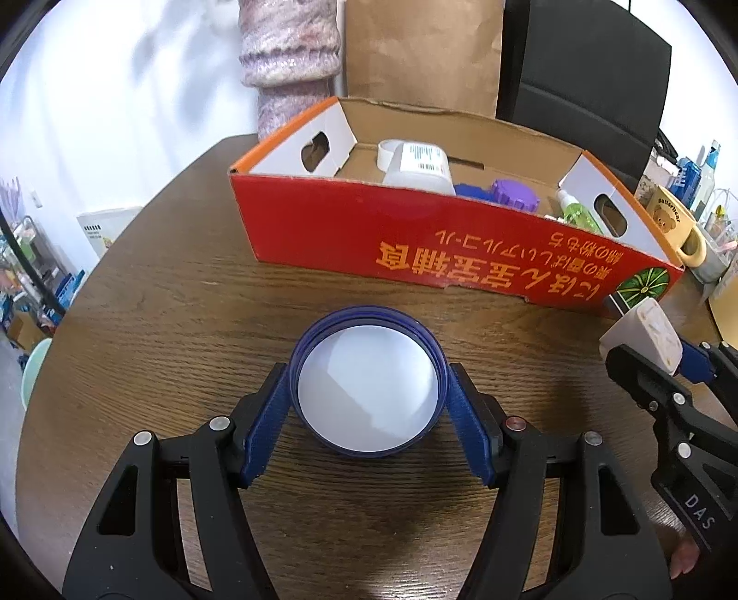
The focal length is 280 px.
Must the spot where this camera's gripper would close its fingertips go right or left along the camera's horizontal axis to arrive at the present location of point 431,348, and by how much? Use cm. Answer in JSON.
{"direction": "right", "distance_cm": 2.9}

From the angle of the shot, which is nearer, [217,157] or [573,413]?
[573,413]

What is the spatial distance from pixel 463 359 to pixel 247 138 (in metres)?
0.434

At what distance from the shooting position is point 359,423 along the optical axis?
0.110 metres

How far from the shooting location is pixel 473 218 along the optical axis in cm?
12.9

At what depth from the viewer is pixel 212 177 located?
0.283 meters

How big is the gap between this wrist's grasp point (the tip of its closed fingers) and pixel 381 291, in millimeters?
58

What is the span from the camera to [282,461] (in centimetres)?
10.8

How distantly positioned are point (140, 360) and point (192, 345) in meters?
0.042

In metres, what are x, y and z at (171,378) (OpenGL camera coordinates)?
(-0.111, -0.049, -0.129)

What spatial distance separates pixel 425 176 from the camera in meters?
0.142

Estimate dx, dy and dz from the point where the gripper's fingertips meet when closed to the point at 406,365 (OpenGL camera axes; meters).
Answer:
(0.018, 0.002, 0.006)

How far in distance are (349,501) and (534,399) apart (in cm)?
10.9

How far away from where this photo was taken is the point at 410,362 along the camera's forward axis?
125 mm

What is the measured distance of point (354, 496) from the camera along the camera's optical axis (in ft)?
0.327

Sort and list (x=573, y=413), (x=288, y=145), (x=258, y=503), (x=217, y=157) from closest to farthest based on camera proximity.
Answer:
1. (x=258, y=503)
2. (x=573, y=413)
3. (x=288, y=145)
4. (x=217, y=157)

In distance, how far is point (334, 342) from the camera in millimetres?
133

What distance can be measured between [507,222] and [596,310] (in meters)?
0.118

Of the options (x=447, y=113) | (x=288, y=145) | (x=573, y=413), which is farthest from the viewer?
(x=447, y=113)

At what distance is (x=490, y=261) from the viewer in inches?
5.85

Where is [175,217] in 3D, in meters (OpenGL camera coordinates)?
(-0.191, 0.075, -0.231)

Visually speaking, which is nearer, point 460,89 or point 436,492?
point 436,492

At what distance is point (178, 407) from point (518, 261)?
8.05 inches

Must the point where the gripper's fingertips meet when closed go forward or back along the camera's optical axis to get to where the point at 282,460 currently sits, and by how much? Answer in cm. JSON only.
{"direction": "back", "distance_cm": 2.2}

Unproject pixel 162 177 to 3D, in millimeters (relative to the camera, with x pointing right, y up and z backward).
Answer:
(-459, 258, -476)

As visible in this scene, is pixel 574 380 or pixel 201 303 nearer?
pixel 574 380

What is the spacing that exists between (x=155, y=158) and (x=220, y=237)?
478 mm
